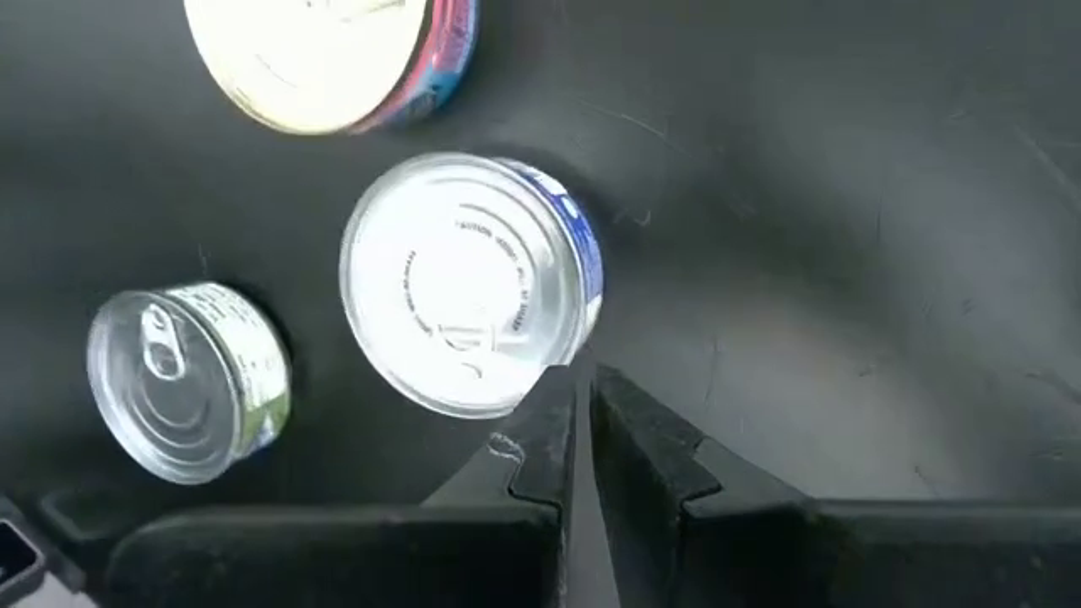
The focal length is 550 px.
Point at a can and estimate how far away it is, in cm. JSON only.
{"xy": [186, 353], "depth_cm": 22.4}
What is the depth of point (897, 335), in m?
0.16
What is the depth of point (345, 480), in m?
0.25
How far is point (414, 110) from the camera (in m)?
0.18
